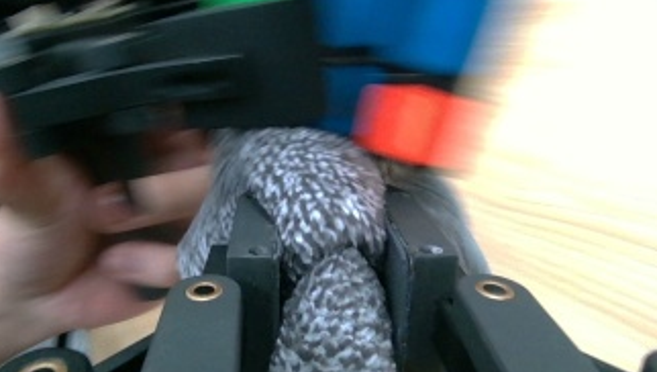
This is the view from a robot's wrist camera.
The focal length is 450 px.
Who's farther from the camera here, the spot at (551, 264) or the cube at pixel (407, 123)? the spot at (551, 264)
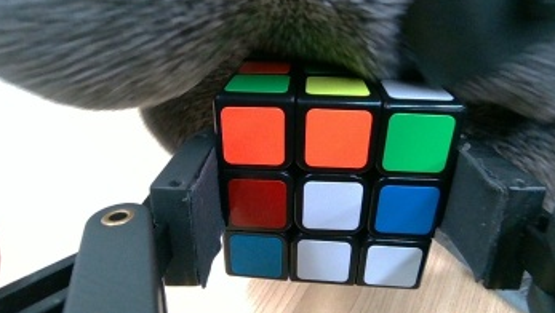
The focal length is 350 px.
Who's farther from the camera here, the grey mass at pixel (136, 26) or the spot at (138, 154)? the spot at (138, 154)
